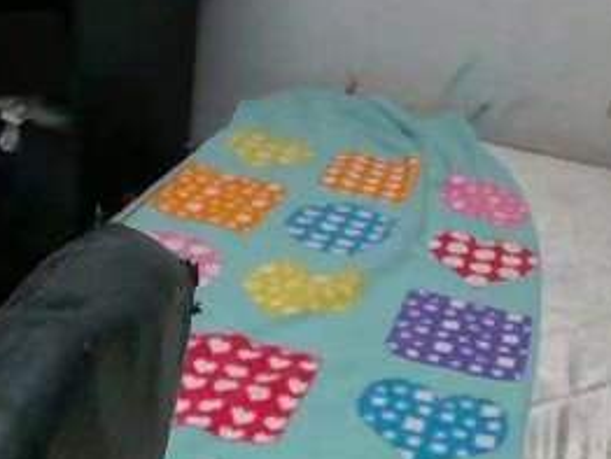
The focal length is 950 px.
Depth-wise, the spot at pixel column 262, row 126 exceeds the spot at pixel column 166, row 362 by 1140 mm.
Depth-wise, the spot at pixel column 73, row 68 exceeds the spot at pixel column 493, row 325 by 289 mm.
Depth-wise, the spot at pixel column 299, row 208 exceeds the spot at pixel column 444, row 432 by 324 mm.
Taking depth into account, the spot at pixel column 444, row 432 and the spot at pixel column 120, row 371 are 665 mm apart.
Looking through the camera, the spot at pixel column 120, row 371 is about 79 mm away.
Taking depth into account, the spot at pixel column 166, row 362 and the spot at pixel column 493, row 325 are 807 mm apart.
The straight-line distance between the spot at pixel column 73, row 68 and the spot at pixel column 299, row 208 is 336 mm.
